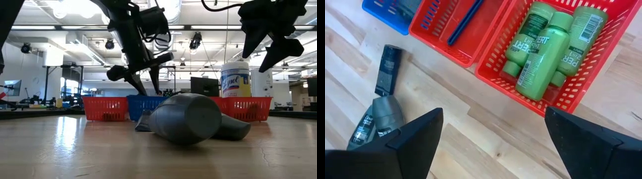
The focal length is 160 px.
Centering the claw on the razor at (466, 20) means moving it 36 mm left and 67 mm up.
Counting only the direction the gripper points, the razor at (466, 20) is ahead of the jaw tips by 177 mm.
